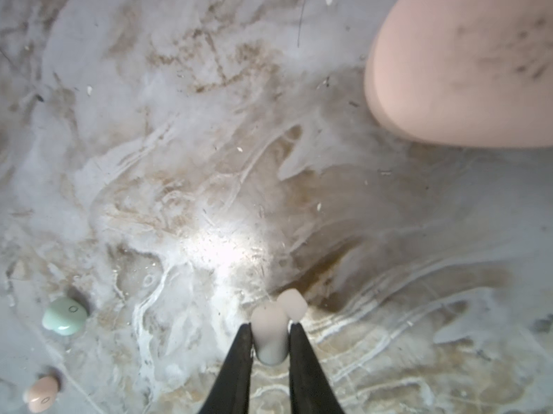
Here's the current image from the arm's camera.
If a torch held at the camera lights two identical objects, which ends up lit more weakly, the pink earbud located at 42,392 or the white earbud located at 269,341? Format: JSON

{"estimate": "the pink earbud"}

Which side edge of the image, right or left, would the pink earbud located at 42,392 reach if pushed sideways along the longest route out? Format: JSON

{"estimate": "right"}

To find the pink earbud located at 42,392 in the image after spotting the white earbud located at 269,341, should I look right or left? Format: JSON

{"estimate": "left"}

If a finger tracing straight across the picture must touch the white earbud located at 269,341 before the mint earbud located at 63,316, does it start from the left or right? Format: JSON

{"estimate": "right"}

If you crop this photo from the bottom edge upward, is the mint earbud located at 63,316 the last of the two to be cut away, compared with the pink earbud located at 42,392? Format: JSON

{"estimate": "yes"}

